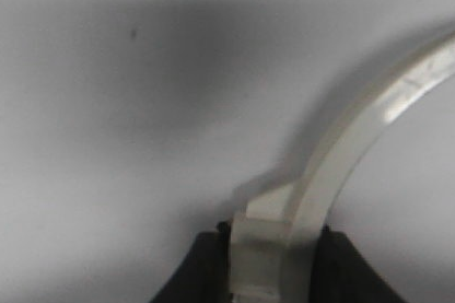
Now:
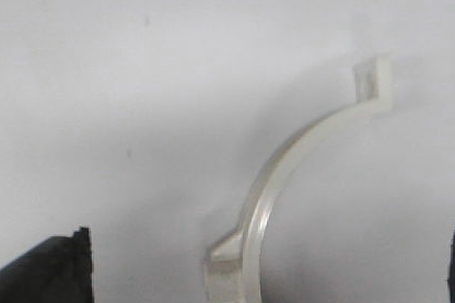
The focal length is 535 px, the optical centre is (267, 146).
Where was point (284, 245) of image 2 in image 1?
[348, 208]
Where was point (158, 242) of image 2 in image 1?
[162, 179]
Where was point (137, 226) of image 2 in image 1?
[132, 152]
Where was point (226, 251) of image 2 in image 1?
[270, 208]
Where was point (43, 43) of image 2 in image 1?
out of view
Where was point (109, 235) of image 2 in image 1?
[88, 160]
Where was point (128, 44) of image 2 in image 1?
out of view
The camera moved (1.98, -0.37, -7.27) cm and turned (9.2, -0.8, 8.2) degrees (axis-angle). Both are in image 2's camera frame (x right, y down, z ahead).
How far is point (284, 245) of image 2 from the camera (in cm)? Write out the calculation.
In image 1: (348, 208)
Lens distortion: small
Without the rotation = (348, 208) rotated by (-9.2, 0.8, -8.2) degrees = (373, 284)
Shift in x = 373 − 284 = 89 px
Pixels from centre = 373 − 267 = 106 px
Depth = (focal length × move right − pixels from centre × move ahead) / shift = (535 × 1.98 − 106 × (-7.27)) / 89 = (1059.3 − (-770.62)) / 89 = 1829.92 / 89 = 20.6 cm
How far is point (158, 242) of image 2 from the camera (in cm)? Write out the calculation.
In image 1: (162, 179)
Lens distortion: small
Without the rotation = (162, 179) rotated by (-9.2, 0.8, -8.2) degrees = (179, 281)
Shift in y = 281 − 242 = 39 px
Pixels from centre = 281 − 146 = 135 px
Depth = (focal length × move down − pixels from centre × move ahead) / shift = (535 × (-0.37) − 135 × (-7.27)) / 39 = (-197.95 − (-981.45)) / 39 = 783.5 / 39 = 20.1 cm
